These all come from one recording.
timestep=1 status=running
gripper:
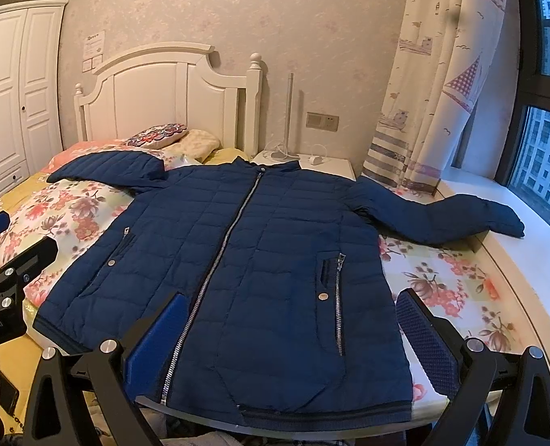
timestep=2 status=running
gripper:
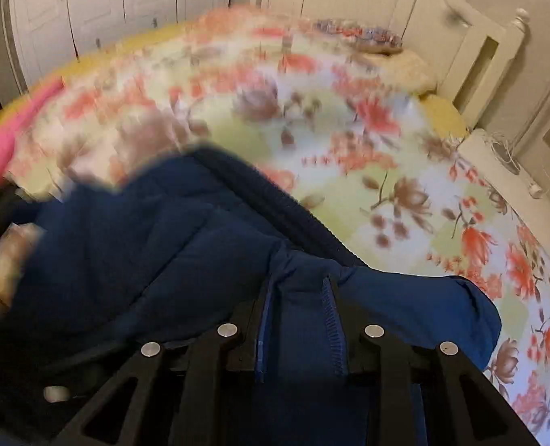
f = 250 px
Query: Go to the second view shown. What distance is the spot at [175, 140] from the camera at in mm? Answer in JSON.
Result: {"estimate_mm": 250}
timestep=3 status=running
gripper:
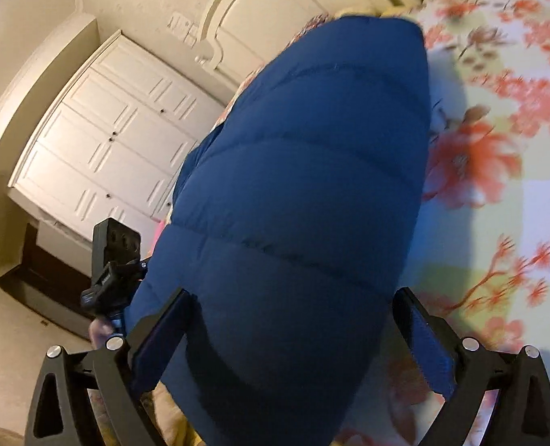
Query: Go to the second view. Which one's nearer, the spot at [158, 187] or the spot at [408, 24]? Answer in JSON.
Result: {"estimate": "spot at [158, 187]"}
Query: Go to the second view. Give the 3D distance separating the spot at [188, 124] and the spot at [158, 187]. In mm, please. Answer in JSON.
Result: {"estimate_mm": 134}
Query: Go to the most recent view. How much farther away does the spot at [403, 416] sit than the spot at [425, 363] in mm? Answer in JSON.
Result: {"estimate_mm": 30}
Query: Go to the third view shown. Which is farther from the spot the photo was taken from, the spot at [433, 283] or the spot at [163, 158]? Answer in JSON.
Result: {"estimate": "spot at [163, 158]"}
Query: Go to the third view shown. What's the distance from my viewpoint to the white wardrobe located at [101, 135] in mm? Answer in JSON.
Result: {"estimate_mm": 1567}
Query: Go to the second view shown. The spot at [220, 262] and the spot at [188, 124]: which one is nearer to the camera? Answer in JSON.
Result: {"estimate": "spot at [220, 262]"}
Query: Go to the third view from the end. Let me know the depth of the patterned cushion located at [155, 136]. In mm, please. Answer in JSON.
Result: {"estimate_mm": 1045}
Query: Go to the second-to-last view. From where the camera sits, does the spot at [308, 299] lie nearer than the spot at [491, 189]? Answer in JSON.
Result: {"estimate": true}
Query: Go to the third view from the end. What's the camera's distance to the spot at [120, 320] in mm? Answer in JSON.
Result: {"estimate_mm": 220}
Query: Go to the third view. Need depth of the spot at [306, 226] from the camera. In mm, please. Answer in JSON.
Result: {"estimate_mm": 96}
